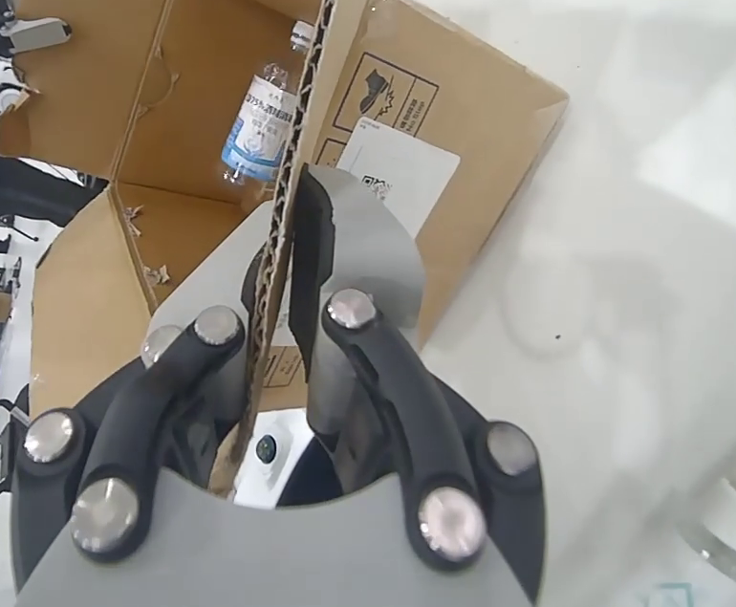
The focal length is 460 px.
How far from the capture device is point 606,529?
264mm

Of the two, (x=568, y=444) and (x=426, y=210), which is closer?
(x=426, y=210)

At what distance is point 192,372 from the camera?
0.079 m

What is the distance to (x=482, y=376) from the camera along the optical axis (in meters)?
0.314

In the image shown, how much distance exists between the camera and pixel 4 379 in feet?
13.984

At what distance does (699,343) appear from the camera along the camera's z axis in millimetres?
236

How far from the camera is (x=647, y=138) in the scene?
9.78 inches

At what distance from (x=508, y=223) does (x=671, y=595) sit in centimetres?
19.0

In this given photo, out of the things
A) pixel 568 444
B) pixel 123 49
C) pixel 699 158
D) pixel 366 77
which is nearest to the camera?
pixel 366 77

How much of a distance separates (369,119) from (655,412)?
19.7 centimetres

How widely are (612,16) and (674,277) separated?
153 millimetres

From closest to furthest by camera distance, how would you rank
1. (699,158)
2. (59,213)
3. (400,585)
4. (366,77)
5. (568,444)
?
1. (400,585)
2. (366,77)
3. (699,158)
4. (568,444)
5. (59,213)

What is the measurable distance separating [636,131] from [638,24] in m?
0.063

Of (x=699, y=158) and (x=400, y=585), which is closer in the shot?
(x=400, y=585)

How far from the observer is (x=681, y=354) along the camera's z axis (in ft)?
0.791

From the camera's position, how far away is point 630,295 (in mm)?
256

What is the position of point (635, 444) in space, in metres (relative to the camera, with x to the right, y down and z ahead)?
(0.128, 0.067, 0.255)

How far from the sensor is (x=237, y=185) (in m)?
0.469

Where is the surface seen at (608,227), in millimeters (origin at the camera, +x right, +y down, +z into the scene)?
(129, -41, 262)

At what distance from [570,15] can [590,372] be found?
21.3cm

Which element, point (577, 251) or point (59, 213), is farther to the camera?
point (59, 213)

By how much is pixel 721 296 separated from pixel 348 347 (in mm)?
220

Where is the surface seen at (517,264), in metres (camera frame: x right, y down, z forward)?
(0.090, -0.024, 0.298)
